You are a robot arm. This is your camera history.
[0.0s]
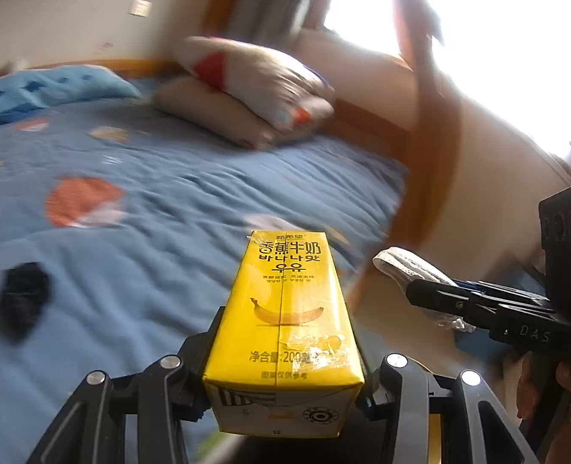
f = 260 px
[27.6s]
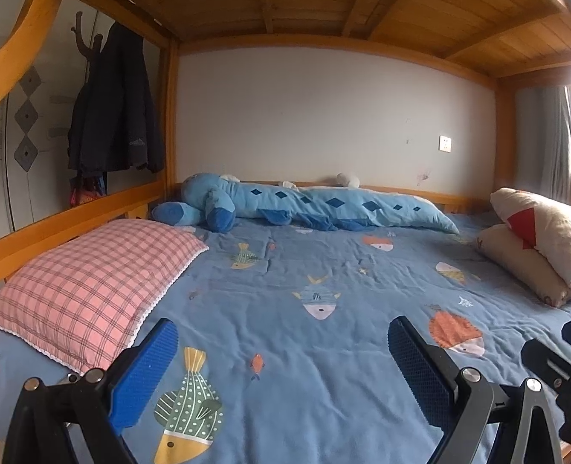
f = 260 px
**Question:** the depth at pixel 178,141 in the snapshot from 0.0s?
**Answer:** Approximately 24.9 inches.

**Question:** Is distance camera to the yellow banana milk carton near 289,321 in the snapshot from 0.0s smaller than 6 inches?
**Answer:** yes

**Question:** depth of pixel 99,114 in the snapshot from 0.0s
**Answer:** It's roughly 26.8 inches from the lens.

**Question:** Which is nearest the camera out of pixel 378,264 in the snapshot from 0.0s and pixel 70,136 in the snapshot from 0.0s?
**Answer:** Pixel 378,264 in the snapshot from 0.0s, I think.

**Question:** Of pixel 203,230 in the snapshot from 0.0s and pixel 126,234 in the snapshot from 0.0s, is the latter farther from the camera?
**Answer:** no

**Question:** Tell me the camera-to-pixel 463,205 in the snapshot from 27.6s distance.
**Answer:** Roughly 52.6 inches.

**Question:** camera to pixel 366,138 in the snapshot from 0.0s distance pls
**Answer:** 39.9 inches from the camera.

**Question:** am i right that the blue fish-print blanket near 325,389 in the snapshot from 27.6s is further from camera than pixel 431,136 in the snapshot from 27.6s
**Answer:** no

